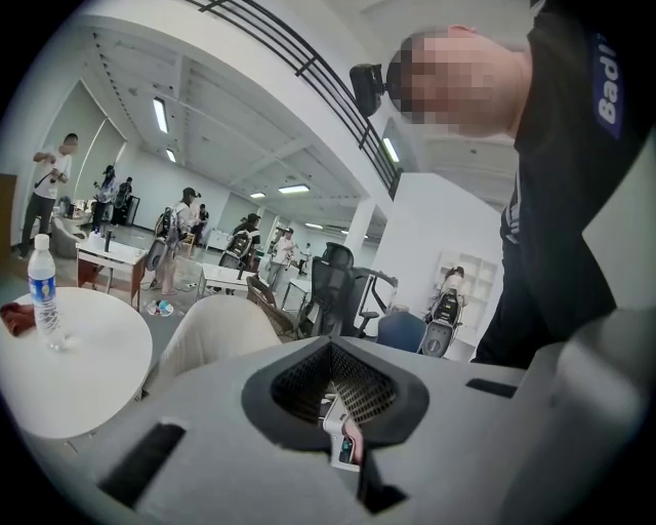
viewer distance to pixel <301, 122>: 133 cm
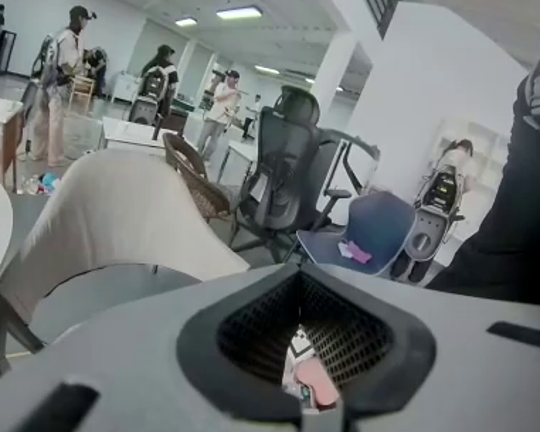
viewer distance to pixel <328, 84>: 215 cm
